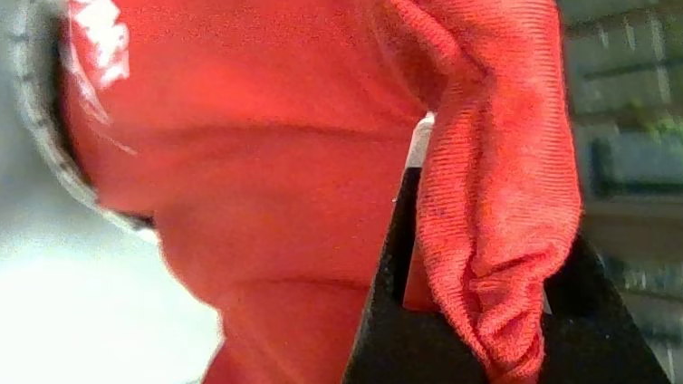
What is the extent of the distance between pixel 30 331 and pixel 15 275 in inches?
2.61

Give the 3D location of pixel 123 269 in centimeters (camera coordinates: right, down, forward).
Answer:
(-25.8, 9.2, 75.6)

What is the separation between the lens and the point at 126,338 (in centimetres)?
76.3

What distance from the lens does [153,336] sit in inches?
30.69

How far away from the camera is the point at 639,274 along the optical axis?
0.809 m

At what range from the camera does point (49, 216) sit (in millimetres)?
711

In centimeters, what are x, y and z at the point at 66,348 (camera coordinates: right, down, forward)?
(-31.1, 17.7, 73.2)

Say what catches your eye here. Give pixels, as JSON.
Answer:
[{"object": "garment", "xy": [247, 99]}]

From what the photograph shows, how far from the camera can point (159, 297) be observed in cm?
78.2

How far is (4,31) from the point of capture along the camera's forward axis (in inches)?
26.85

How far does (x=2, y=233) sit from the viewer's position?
0.689m

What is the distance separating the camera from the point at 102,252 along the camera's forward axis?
0.743 m
